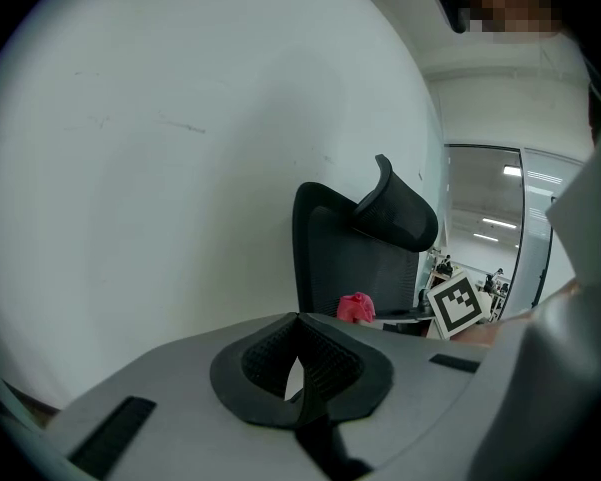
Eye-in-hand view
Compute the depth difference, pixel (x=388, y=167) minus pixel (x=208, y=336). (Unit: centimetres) 15.0 cm
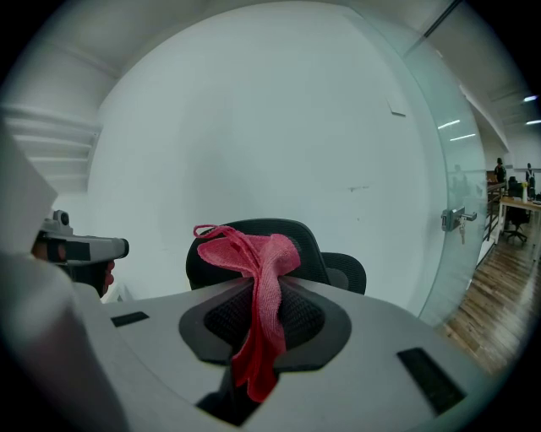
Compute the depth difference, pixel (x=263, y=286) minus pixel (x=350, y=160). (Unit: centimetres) -26.1 cm
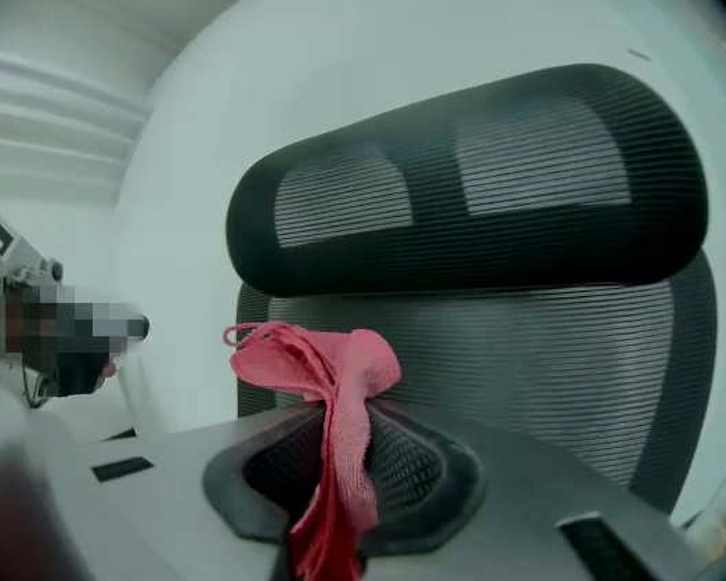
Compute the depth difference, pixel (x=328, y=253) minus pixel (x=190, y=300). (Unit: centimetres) -25.3 cm
